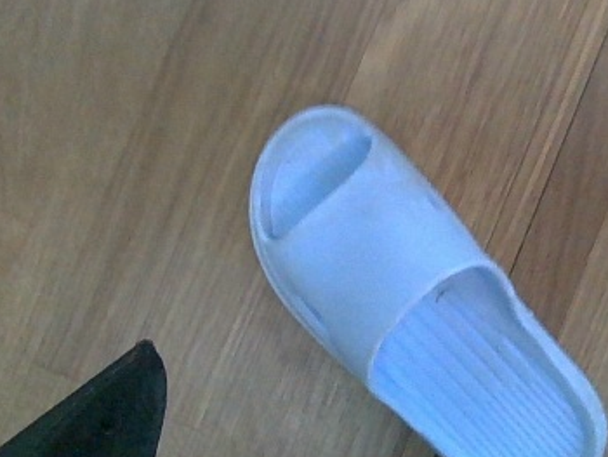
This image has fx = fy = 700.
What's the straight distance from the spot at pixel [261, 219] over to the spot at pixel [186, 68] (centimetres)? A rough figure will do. 10 cm
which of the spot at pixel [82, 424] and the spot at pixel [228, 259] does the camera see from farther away the spot at pixel [228, 259]
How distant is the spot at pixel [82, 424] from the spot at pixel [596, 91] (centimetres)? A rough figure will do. 36 cm
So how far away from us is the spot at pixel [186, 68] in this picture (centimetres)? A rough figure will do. 40 cm
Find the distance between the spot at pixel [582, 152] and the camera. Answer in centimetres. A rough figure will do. 38 cm
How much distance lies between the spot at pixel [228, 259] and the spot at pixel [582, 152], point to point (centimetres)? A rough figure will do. 21 cm
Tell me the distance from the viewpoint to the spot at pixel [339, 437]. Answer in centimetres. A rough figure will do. 38 cm
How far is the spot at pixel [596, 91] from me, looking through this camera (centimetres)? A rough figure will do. 38 cm
